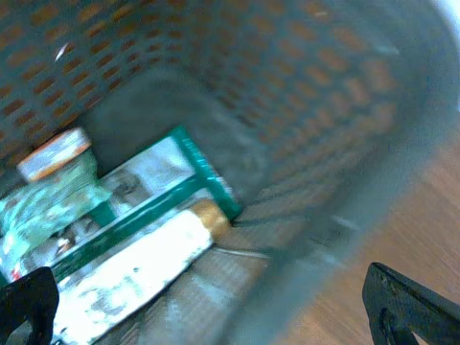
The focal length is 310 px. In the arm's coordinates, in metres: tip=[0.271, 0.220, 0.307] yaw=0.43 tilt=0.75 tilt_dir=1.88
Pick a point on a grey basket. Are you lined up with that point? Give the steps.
Grey basket: pixel (309, 85)
Going straight down, the gripper lands at: (184, 270)
Gap right in the picture ≈ 0.106 m
Gap up in the picture ≈ 0.167 m
Picture right, in the arm's axes = (cos(yaw), sin(yaw)) = (cos(0.43), sin(0.43)) = (0.909, 0.417)
Picture up, in the arm's axes = (-sin(yaw), cos(yaw)) = (-0.417, 0.909)
Move = gap right × picture right + gap up × picture up = 0.106 × (0.909, 0.417) + 0.167 × (-0.417, 0.909) = (0.027, 0.196) m
New position = tip + move = (0.271, 0.220) + (0.027, 0.196) = (0.298, 0.416) m
Distance to move = √(0.027² + 0.196²) = 0.198 m
Lined up (within 0.02 m)? 0.198 ≥ 0.02, so no
